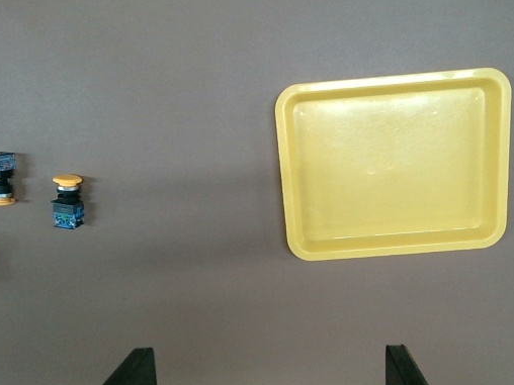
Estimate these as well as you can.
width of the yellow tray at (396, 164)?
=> Roughly 33.5 cm.
